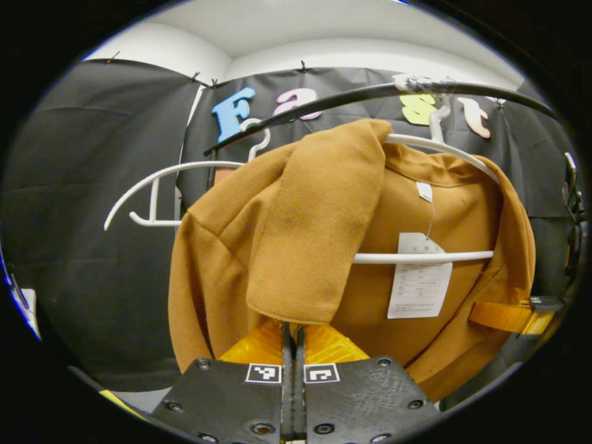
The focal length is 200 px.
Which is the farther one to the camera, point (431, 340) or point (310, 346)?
point (431, 340)

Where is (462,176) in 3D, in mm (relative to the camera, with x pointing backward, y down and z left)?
(-124, -47, -145)

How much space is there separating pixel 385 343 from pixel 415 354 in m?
0.05

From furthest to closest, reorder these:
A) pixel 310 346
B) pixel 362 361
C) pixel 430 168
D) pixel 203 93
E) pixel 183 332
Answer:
pixel 203 93, pixel 430 168, pixel 183 332, pixel 310 346, pixel 362 361

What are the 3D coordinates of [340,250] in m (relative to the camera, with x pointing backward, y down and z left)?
(-0.093, 0.016, -0.021)

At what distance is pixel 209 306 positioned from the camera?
10.9 cm

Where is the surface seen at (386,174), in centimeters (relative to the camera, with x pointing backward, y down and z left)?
(-13.1, -3.9, -6.6)

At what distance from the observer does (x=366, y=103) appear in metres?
0.62

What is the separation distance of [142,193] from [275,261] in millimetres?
845

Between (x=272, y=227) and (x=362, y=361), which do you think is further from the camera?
(x=272, y=227)

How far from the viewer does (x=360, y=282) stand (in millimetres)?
131

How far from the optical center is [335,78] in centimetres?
65.7

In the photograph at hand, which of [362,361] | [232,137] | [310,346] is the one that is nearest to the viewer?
[362,361]

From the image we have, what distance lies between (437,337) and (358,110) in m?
0.82

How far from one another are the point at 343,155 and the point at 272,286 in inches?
3.29

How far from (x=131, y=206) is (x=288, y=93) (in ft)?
2.82

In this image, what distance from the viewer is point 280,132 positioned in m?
0.72

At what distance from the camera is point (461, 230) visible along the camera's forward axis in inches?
4.80

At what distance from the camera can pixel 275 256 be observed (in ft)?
0.30

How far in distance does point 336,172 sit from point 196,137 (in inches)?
37.87

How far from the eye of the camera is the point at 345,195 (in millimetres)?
95

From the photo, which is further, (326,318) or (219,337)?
(219,337)

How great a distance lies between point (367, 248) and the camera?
5.09 inches
